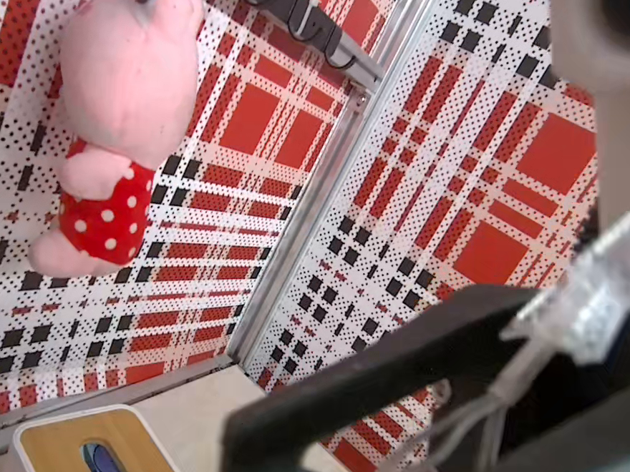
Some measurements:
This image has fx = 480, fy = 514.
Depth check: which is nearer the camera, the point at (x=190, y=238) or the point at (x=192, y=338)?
the point at (x=190, y=238)
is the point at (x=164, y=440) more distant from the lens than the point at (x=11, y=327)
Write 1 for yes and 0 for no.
1
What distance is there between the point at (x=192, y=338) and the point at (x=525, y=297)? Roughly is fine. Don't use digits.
six hundred fifty-eight millimetres
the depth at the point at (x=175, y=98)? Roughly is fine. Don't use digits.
three hundred eighteen millimetres
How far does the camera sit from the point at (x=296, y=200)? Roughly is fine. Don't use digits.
seven hundred fifty-one millimetres
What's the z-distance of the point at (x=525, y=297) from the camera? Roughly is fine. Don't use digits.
one hundred five millimetres
